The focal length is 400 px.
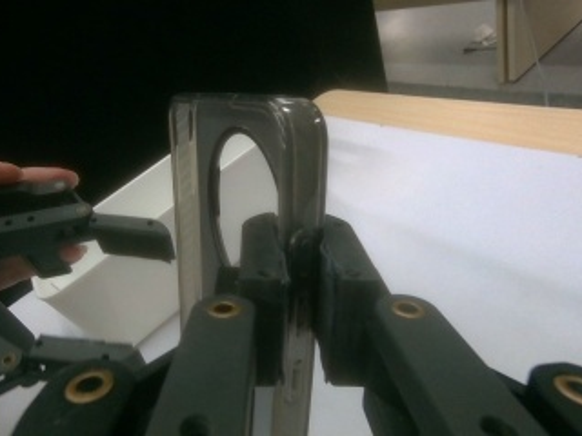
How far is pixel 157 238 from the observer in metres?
0.184

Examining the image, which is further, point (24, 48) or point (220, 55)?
point (220, 55)

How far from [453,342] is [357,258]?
0.026 m

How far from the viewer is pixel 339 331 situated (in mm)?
78

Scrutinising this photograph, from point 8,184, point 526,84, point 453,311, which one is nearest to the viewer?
point 8,184

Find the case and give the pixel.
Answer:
(293, 164)

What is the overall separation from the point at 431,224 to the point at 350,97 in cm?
33.5

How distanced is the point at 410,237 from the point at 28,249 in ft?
0.882

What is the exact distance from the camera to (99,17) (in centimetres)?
77.9

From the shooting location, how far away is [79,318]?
0.293m

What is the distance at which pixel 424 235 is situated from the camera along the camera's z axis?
0.326 meters

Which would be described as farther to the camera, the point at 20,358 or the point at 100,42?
the point at 100,42

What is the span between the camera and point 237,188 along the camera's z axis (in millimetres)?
335

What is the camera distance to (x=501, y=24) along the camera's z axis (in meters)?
1.551

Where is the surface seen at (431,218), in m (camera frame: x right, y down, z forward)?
(0.115, 0.001, 0.337)

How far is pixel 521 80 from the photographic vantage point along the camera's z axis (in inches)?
65.72

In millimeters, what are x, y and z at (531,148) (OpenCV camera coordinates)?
(224, -66, 390)

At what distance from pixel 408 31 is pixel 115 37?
2.112m
